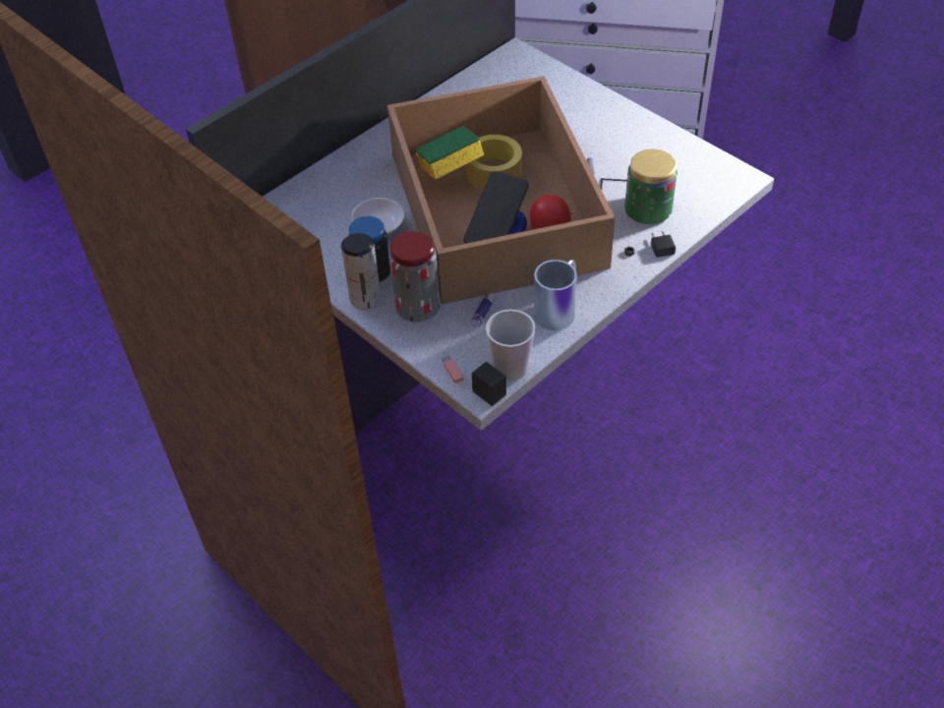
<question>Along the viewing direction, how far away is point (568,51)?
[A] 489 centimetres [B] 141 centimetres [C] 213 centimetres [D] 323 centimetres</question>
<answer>[D]</answer>
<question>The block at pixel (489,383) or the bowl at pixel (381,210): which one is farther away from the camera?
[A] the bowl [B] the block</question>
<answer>[A]</answer>
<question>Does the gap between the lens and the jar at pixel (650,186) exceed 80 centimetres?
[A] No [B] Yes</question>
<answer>[B]</answer>
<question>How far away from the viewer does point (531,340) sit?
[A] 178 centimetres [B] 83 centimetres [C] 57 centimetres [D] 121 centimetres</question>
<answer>[A]</answer>
